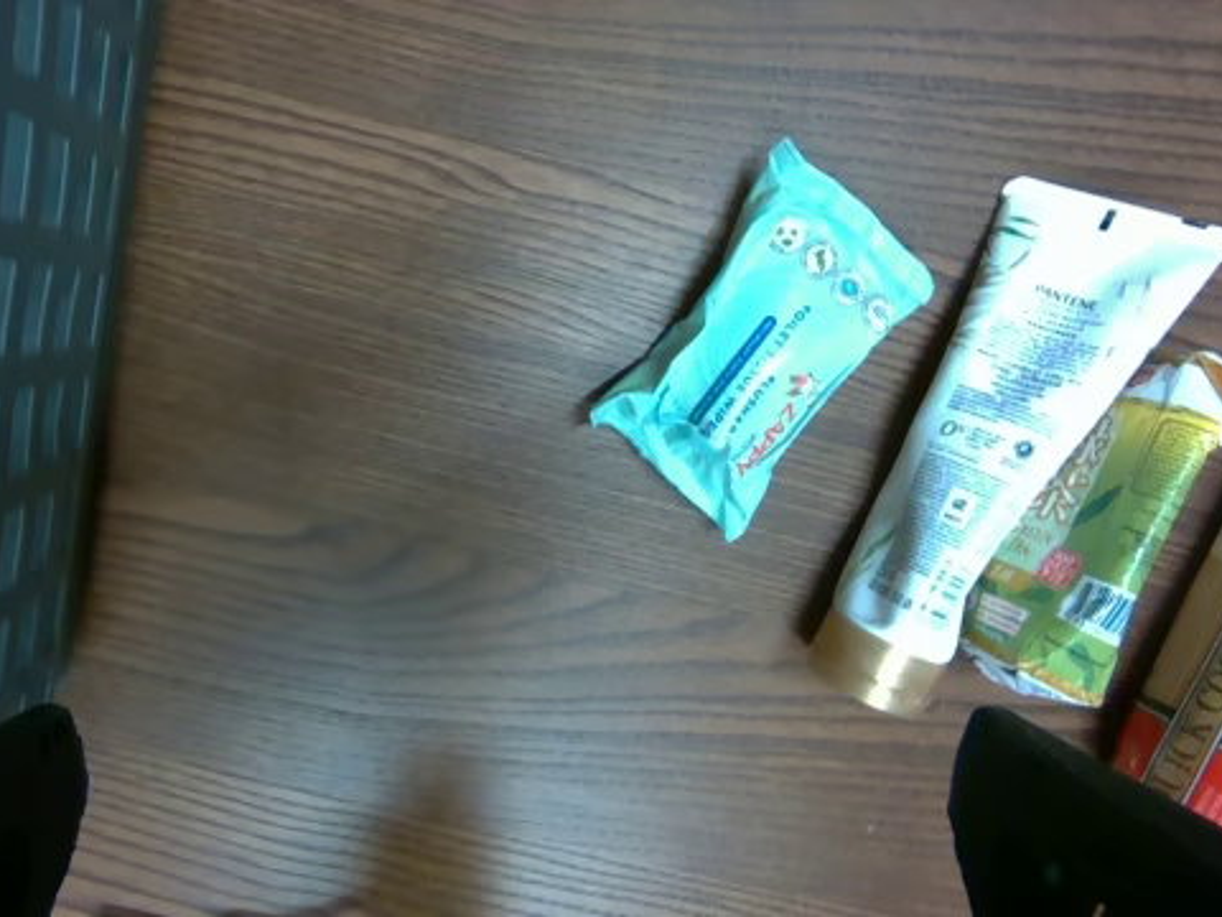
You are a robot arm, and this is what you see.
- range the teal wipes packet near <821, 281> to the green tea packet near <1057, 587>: 5.7 in.
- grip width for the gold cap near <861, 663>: 1.0 in.
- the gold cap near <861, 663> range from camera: 12.4 in.
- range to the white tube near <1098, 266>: 12.0 in.
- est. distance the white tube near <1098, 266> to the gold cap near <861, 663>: 6.8 in.
